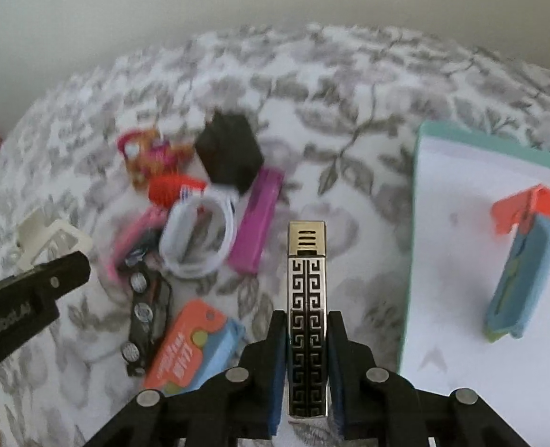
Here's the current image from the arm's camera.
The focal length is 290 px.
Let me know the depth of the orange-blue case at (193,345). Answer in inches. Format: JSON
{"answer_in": 6.0}

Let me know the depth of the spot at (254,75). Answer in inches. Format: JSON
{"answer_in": 12.0}

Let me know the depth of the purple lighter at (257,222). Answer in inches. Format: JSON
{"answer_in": 7.8}

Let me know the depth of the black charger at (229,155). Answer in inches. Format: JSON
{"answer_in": 7.6}

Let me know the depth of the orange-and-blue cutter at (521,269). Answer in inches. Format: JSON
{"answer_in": 4.3}

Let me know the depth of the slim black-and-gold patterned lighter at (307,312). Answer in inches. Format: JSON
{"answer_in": 3.9}

